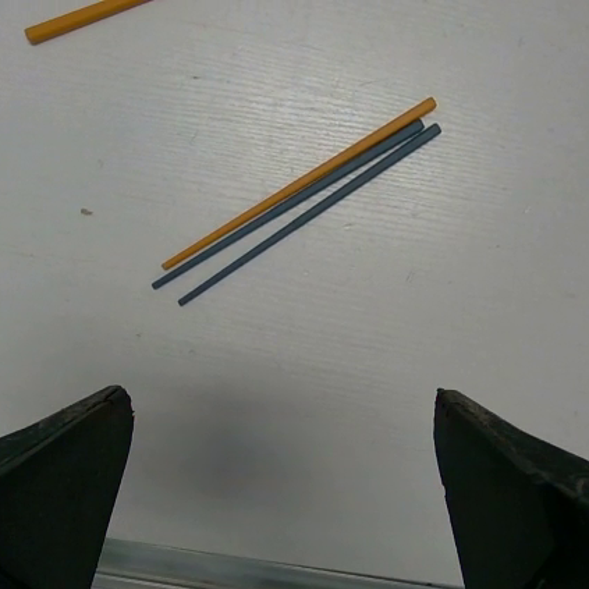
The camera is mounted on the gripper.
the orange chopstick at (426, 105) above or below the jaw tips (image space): above
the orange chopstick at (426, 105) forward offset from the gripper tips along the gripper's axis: 9.0 in
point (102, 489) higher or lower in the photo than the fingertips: lower
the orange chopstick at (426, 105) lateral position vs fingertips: right by 3.1 in
